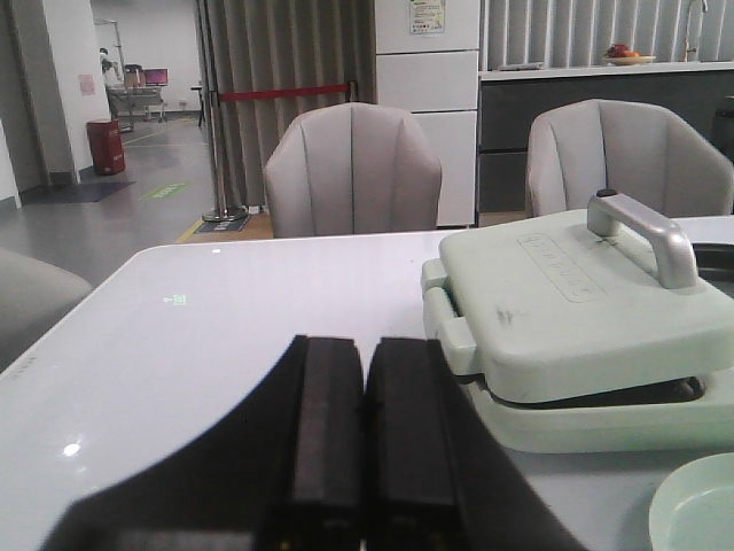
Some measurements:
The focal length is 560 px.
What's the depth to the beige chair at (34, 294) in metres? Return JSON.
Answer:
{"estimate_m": 0.711}
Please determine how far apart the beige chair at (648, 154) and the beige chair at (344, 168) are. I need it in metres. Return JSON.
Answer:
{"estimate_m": 0.795}
